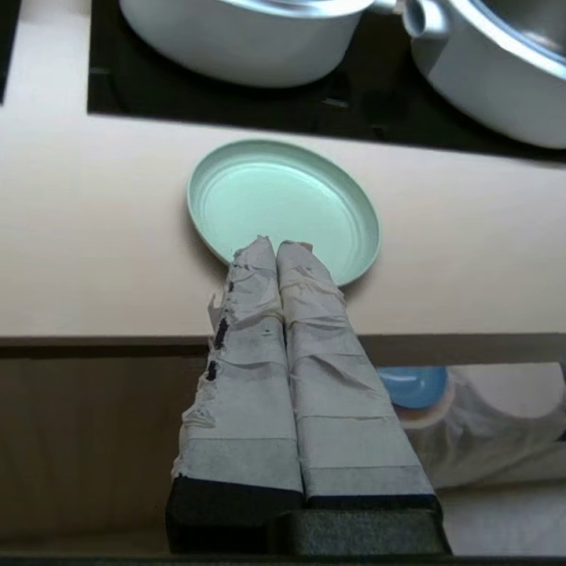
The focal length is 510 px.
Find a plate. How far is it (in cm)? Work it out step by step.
Location: (279, 189)
Edge pixels: (186, 191), (380, 225)
Apparent span = sqrt((380 - 186)^2 + (225 - 191)^2) = 197 px
Real span: about 19.6 cm
Distance = focal length * real span / apparent span = 510 * 19.6 / 197 = 50.7 cm
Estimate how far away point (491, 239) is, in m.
0.58
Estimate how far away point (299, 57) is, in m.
0.60
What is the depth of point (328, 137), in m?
0.62
